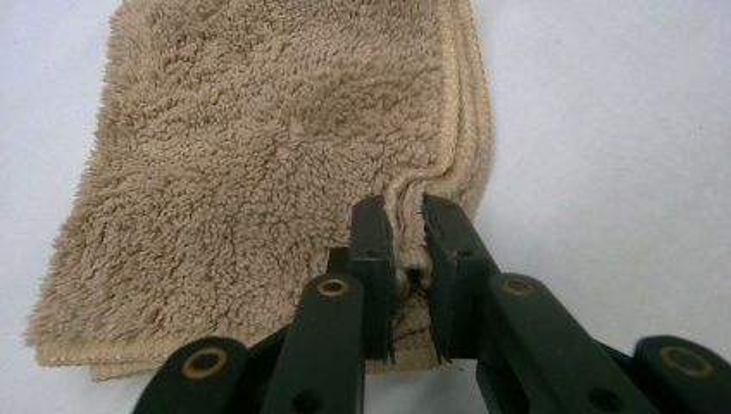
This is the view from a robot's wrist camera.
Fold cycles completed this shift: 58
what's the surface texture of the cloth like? It has a fluffy, nubby pile.
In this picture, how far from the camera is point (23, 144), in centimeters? 15.0 cm
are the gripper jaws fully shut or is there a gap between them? There's a gap; the jaws are partly open with fabric between them.
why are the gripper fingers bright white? They're not, they're black.
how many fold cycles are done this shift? 58 fold cycles
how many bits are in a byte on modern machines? 8 bits
